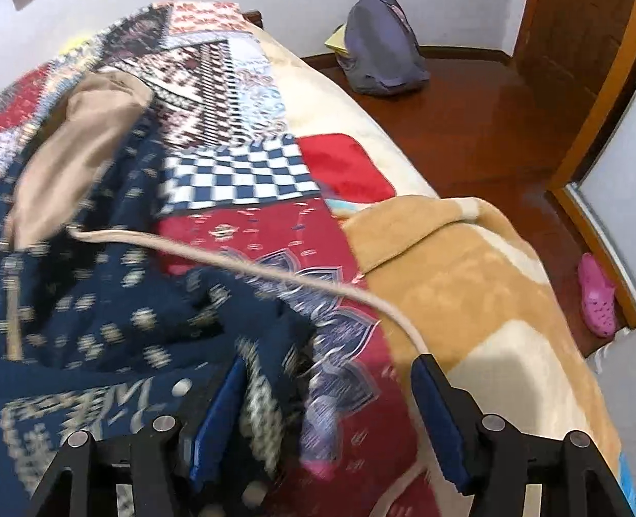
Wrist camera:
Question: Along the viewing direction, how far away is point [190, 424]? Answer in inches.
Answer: I'd estimate 2.7 in.

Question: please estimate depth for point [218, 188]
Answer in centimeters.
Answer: Depth: 20.9 cm.

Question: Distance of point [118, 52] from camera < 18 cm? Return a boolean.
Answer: False

